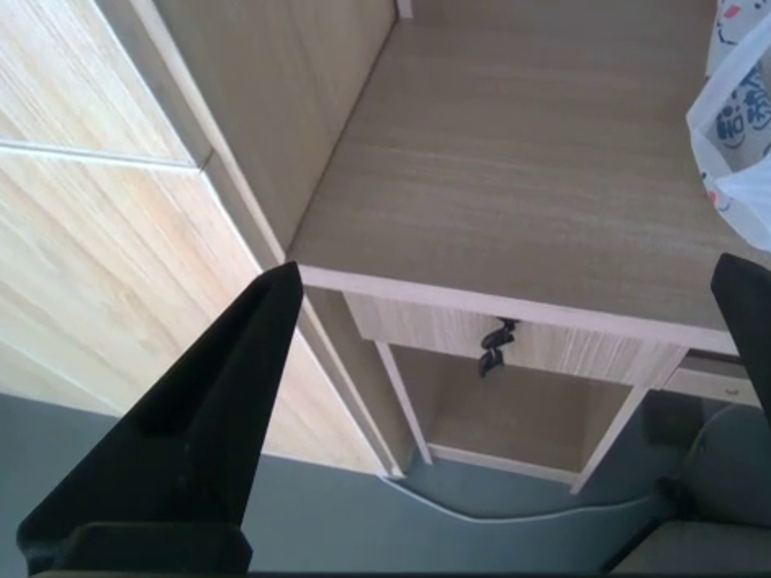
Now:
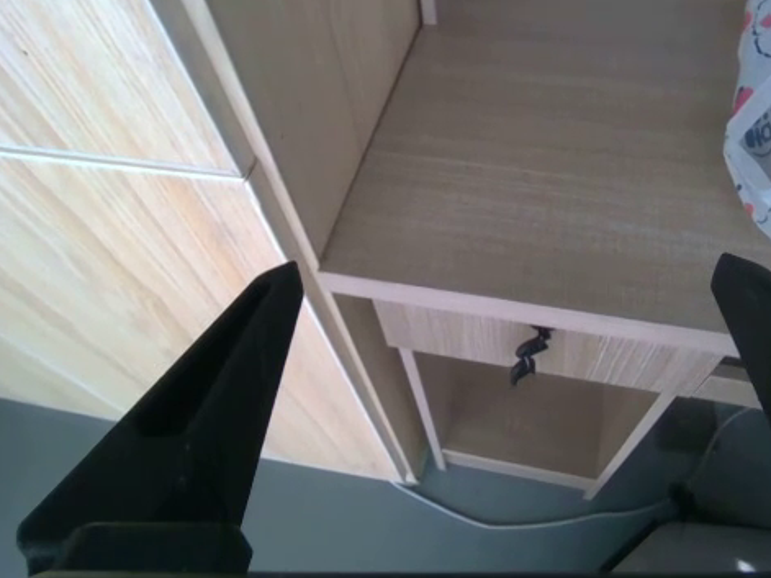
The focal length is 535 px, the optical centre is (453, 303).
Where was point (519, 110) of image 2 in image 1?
[491, 103]
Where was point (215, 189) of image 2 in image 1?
[173, 179]
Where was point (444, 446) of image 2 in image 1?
[429, 440]
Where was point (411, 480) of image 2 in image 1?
[398, 474]
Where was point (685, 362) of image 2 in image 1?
[652, 354]
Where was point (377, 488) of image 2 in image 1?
[367, 483]
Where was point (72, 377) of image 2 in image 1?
[57, 370]
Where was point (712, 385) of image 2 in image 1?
[681, 378]
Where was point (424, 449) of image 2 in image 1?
[410, 443]
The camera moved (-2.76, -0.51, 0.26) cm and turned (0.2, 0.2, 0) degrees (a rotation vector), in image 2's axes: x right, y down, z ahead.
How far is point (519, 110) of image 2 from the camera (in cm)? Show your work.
Match in image 1: (491, 103)
Lens distortion: small
With the camera's turn undone = (491, 103) rotated by (-0.2, -0.2, 0) degrees = (489, 105)
Disparity in x = 489 - 519 = -30 px
Pixels from centre = 489 - 453 = 36 px
Depth = (focal length · move right - pixels from centre · move ahead) / disparity = (535 · (-2.76) - 36 · 0.26) / (-30) = (-1476.6 - 9.36) / (-30) = -1485.96 / (-30) = 49.5 cm
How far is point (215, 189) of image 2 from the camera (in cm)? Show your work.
Match in image 1: (173, 179)
Lens distortion: small
With the camera's turn undone = (173, 179) rotated by (-0.2, -0.2, 0) degrees = (171, 181)
Disparity in x = 171 - 215 = -44 px
Pixels from centre = 171 - 453 = -282 px
Depth = (focal length · move right - pixels from centre · move ahead) / disparity = (535 · (-2.76) - (-282) · 0.26) / (-44) = (-1476.6 - (-73.32)) / (-44) = -1403.28 / (-44) = 31.9 cm
